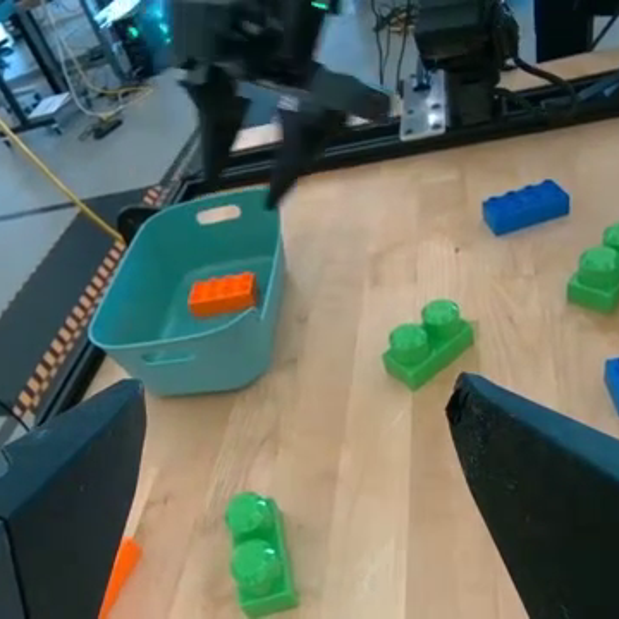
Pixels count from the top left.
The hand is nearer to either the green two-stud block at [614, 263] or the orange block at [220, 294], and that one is the green two-stud block.
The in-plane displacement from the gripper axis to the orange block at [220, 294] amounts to 37 mm left and 110 mm down.
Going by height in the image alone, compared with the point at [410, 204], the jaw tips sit lower.
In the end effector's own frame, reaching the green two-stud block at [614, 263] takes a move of 244 mm right, 42 mm down and 277 mm forward.
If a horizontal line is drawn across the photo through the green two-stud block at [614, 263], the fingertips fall below it.
